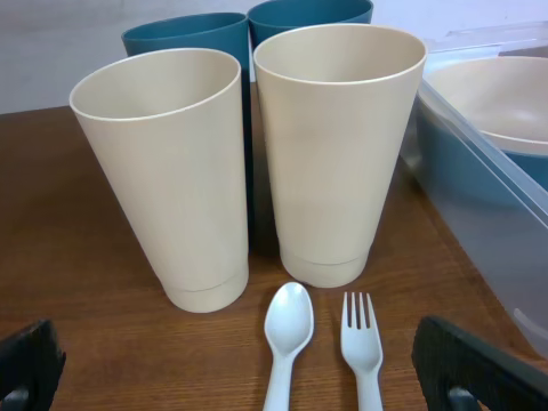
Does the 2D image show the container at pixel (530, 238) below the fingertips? No
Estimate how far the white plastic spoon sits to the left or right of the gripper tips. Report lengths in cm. 3 centimeters right
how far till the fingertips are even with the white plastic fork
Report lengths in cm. 11 centimeters
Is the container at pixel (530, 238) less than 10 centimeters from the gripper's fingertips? No
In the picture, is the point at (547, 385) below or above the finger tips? Below
